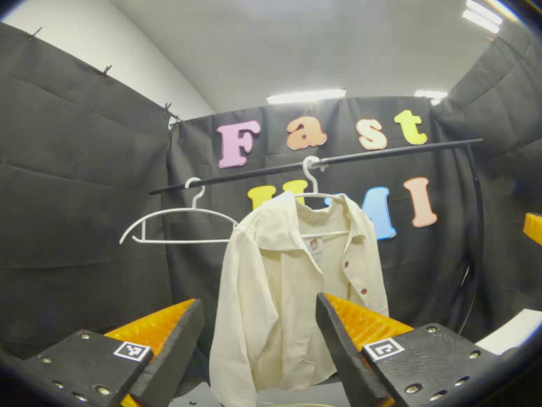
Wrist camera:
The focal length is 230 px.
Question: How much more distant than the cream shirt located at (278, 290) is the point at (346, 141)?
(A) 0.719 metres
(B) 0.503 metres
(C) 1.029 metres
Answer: A

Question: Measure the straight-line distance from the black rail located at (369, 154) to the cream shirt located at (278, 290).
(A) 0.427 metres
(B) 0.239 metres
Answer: A

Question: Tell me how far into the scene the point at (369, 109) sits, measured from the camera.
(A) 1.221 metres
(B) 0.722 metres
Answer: A

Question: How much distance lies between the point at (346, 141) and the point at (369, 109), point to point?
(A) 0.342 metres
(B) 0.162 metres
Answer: A

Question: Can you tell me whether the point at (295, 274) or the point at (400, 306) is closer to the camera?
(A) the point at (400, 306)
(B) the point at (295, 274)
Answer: B

